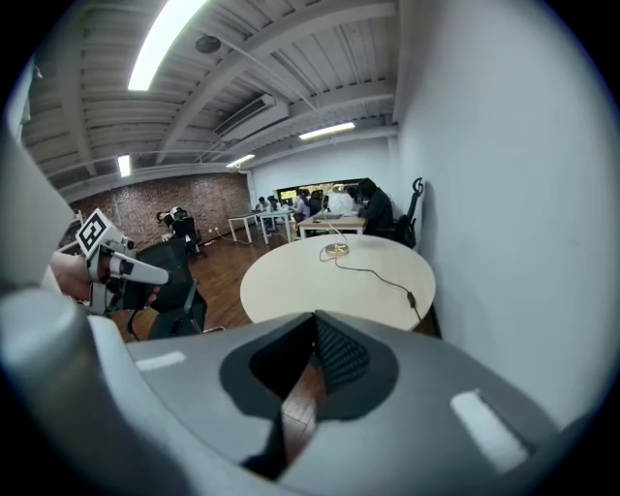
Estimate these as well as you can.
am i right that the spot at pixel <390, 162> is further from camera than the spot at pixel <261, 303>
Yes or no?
yes
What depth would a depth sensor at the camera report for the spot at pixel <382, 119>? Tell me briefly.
It's about 9.3 feet away.
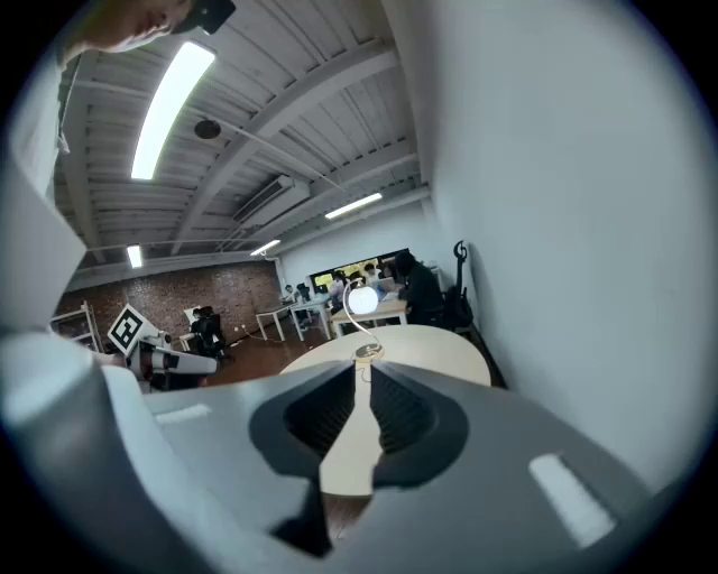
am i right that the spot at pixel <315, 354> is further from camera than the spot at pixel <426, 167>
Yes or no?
no
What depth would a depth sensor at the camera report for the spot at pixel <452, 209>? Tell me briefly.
It's about 5.7 feet away.
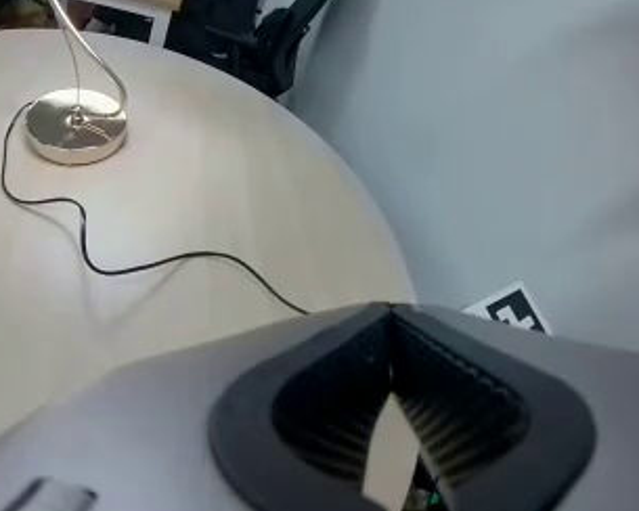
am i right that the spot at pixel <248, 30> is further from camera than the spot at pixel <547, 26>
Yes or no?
yes
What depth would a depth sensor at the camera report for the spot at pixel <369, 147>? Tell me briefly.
It's about 3.5 feet away.
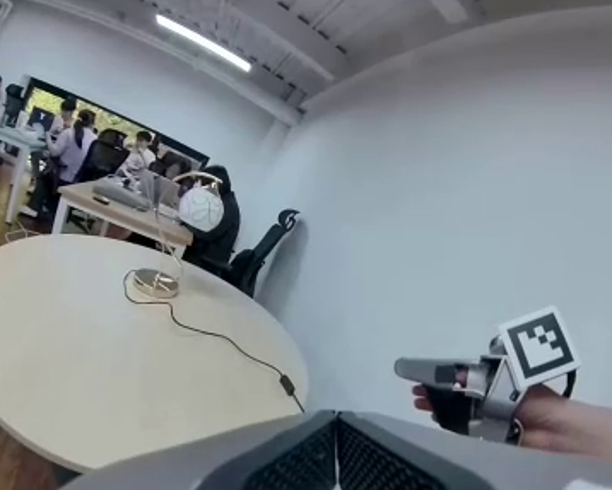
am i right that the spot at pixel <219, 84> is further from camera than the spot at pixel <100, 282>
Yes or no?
yes
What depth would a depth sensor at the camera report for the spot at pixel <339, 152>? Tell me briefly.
It's about 6.7 feet away.
